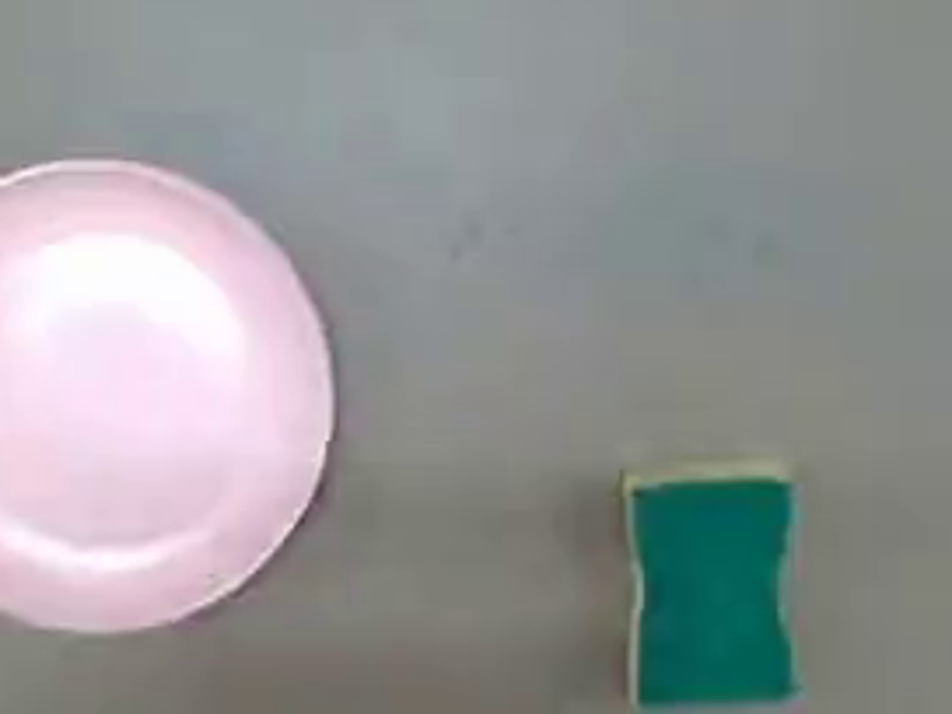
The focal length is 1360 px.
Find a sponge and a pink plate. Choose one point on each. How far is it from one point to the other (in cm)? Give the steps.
Sponge: pixel (708, 526), depth ≈ 57.1 cm
Pink plate: pixel (96, 355), depth ≈ 58.6 cm
Difference in the image plane ≈ 27.1 cm
Depth difference = 58.6 − 57.1 = 1.5 cm
Straight-line distance = √(difference in the image plane² + depth difference²) = √(27.1² + 1.5²) = 27.1 cm
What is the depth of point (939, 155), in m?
0.574
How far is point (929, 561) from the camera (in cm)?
59.4
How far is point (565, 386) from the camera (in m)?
0.588
